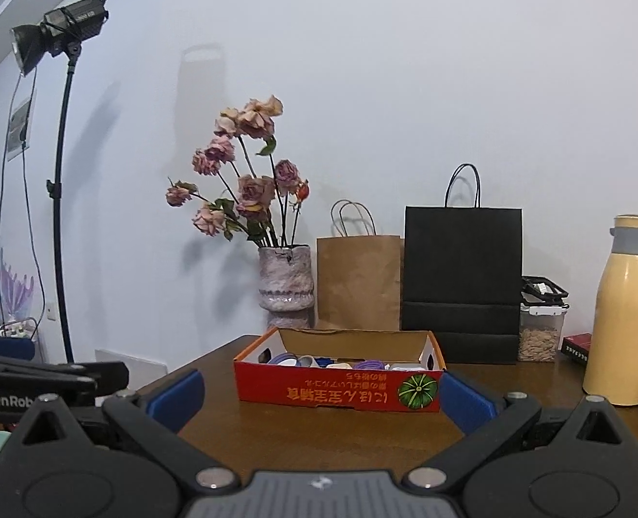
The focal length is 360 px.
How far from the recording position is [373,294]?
81.1 centimetres

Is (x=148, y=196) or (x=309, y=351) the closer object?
(x=309, y=351)

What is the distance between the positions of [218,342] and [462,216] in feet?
2.54

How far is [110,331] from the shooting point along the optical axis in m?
1.23

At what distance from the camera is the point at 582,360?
0.61 meters

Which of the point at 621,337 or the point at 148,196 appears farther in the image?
the point at 148,196

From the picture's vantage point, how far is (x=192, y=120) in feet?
3.40

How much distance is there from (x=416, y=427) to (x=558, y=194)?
65.2 centimetres

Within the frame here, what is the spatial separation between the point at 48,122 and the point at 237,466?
1844 mm

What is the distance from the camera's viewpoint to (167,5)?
1.06 m

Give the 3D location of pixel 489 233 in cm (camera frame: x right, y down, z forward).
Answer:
(35.1, -5.7, 68.7)

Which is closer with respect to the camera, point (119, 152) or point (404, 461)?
point (404, 461)

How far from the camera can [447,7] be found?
76.5cm

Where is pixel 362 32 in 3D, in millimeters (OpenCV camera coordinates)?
(116, -628, 847)

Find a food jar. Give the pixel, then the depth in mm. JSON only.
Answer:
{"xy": [540, 337], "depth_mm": 660}

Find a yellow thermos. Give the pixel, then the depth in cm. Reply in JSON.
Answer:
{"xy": [628, 310], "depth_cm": 41.3}

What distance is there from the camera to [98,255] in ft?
4.00

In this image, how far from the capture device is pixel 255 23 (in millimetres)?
946

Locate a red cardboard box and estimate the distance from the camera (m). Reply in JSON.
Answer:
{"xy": [337, 390], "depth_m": 0.523}

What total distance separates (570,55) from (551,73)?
0.10 m
